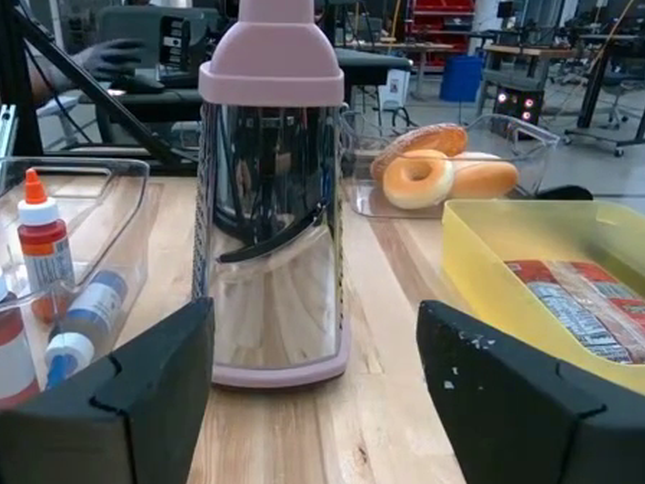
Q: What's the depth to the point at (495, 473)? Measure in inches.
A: 3.1 inches
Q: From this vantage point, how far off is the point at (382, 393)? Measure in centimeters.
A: 32.9 centimeters
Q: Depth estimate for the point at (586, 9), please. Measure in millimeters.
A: 4845 millimeters
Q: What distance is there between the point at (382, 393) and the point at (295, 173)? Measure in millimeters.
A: 167 millimeters
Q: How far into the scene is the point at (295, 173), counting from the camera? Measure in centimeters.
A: 26.5 centimeters
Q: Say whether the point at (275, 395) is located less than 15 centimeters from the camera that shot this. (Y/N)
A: N
